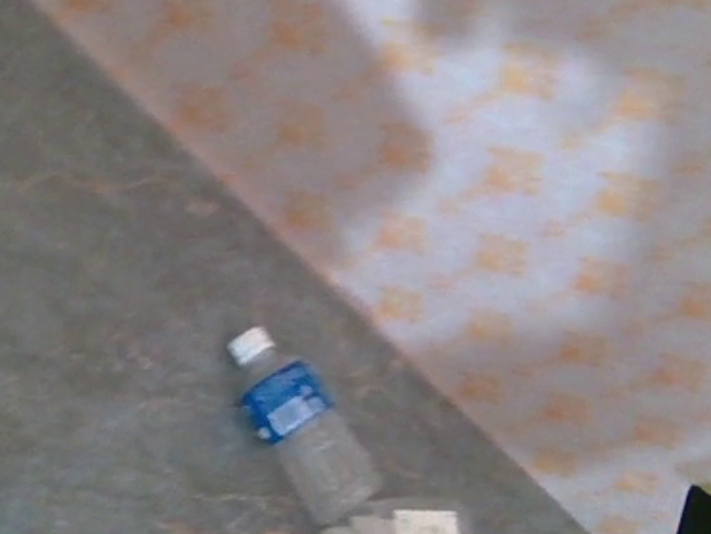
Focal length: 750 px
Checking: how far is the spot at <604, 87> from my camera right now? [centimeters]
Around 59.5 cm
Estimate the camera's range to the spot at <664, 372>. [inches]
Around 30.6 in
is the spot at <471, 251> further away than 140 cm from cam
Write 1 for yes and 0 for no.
0
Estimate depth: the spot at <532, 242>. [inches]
Around 27.7 in
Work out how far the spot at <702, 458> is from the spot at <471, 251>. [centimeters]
Around 36.5 cm
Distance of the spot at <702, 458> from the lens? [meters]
Around 0.845 m
